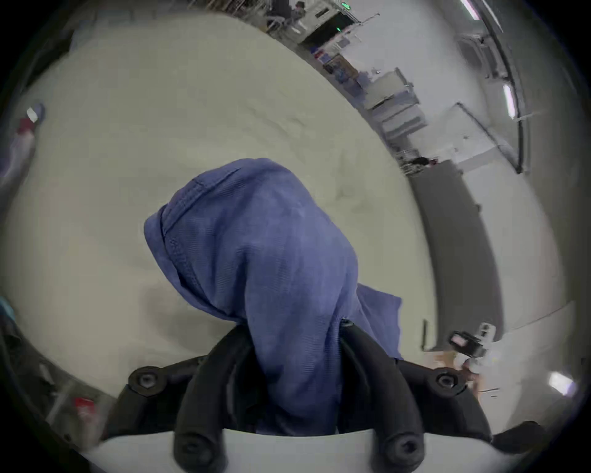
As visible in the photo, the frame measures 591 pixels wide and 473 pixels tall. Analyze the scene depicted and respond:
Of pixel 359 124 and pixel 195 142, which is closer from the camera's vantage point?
pixel 195 142

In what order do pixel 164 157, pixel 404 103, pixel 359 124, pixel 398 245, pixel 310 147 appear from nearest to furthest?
pixel 164 157 → pixel 310 147 → pixel 398 245 → pixel 359 124 → pixel 404 103

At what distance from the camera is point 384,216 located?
51.3 cm

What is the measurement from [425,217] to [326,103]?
3.665ft

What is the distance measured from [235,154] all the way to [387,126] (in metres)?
7.193

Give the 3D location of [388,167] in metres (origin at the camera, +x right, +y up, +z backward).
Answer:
(0.514, 0.385, -0.834)

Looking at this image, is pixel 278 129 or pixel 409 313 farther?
pixel 409 313

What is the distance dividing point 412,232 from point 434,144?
8.251m

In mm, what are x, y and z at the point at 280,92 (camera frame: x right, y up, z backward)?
(-44, 430, -404)

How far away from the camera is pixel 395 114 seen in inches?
193.33

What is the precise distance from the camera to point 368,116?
456.1 centimetres

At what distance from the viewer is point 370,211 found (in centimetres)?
45.7

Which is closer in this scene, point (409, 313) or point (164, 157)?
point (164, 157)

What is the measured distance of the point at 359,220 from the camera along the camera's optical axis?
0.399 m

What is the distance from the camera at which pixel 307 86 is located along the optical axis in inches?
22.29

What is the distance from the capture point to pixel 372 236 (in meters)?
0.419

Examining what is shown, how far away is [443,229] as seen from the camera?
98.2cm

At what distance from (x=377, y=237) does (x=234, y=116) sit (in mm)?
436

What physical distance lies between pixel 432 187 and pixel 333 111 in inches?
44.01

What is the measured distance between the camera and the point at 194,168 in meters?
0.199

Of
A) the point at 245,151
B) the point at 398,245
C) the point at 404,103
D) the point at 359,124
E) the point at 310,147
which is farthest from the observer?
the point at 404,103

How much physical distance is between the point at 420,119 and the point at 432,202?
5732 mm

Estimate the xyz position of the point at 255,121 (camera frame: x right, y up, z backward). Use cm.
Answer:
(-8.0, 22.9, -29.3)
